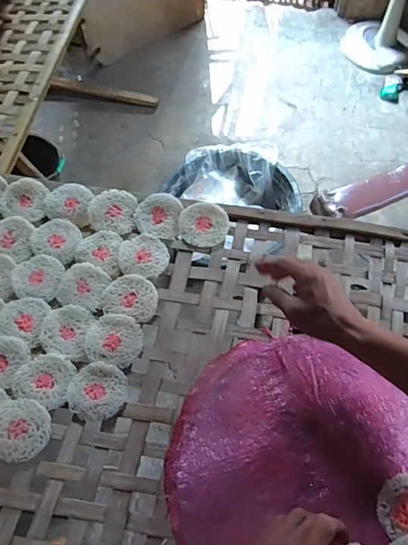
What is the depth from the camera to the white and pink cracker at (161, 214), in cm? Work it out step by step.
Edge pixels: (133, 215), (180, 215)
Real span across the view ≈ 7.4 cm
Span in pixels = 180 - 133 = 47 px
Focal length ≈ 420 px
Depth = focal length * real span / span in pixels = 420 * 7.4 / 47 = 66.1 cm
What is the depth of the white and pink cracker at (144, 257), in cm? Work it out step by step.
Edge pixels: (117, 256), (170, 256)
Real span across the view ≈ 8.0 cm
Span in pixels = 170 - 117 = 53 px
Depth = focal length * real span / span in pixels = 420 * 8.0 / 53 = 63.4 cm
